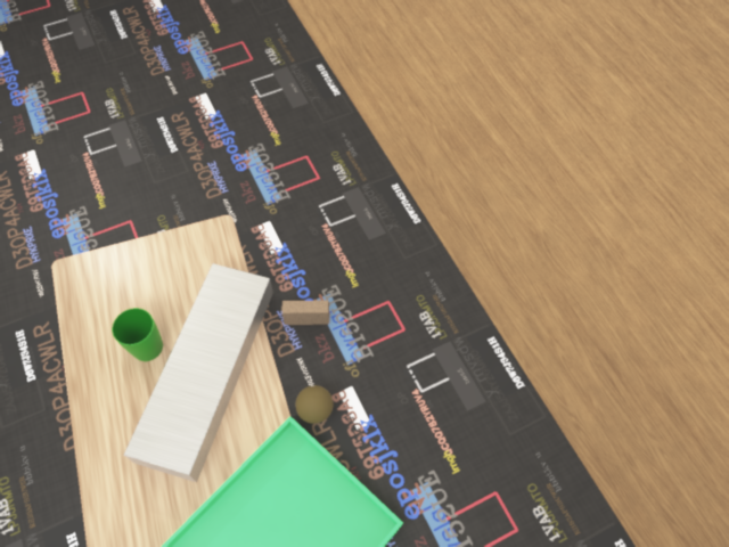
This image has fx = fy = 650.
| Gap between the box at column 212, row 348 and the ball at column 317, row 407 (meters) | 0.08 |
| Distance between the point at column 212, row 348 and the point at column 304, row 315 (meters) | 0.12 |
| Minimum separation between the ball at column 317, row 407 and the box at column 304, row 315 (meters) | 0.09 |
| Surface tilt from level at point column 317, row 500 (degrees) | 0 |
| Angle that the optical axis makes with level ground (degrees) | 61 |
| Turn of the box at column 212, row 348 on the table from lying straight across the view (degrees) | 74 |
